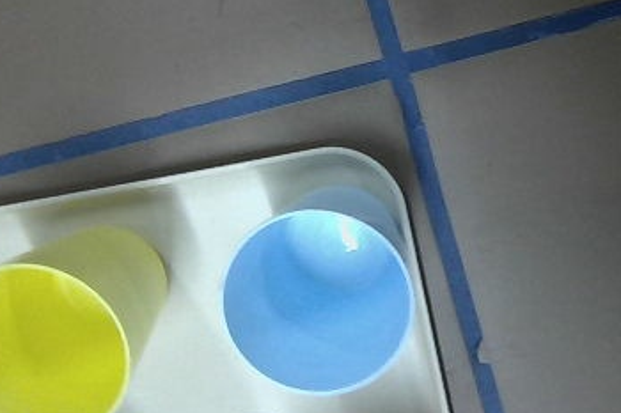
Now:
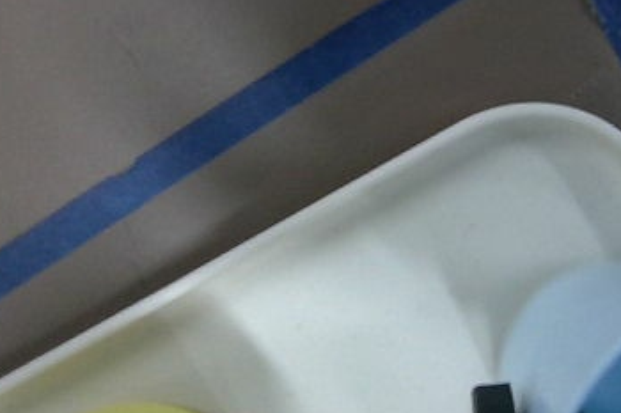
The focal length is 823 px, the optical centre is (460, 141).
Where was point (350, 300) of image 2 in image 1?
[241, 215]
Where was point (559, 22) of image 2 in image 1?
[384, 117]
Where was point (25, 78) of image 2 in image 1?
[126, 60]
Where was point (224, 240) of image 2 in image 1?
[191, 165]
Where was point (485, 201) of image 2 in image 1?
[322, 189]
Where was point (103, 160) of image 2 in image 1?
[148, 109]
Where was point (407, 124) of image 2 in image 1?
[296, 140]
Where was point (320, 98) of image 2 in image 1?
[259, 114]
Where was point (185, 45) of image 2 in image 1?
[205, 69]
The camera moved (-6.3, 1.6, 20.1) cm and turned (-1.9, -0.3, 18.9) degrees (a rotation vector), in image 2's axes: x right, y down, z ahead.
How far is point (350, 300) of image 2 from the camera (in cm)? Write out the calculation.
Same point in image 1: (241, 215)
Lens distortion: small
Without the rotation = (241, 215) rotated by (1.9, 0.3, -18.9) degrees = (277, 254)
Parallax in x = 277 - 350 = -73 px
Pixels from centre = 277 - 460 = -183 px
Depth = (focal length × move right - pixels from centre × move ahead) / parallax = (823 × (-6.3) - (-183) × 20.1) / (-73) = (-5184.9 - (-3678.3)) / (-73) = -1506.6 / (-73) = 20.6 cm
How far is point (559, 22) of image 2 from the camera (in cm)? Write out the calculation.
Same point in image 1: (384, 117)
Lens distortion: small
Without the rotation = (384, 117) rotated by (1.9, 0.3, -18.9) degrees = (380, 115)
Parallax in x = 380 - 559 = -179 px
Pixels from centre = 380 - 460 = -80 px
Depth = (focal length × move right - pixels from centre × move ahead) / parallax = (823 × (-6.3) - (-80) × 20.1) / (-179) = (-5184.9 - (-1608)) / (-179) = -3576.9 / (-179) = 20.0 cm
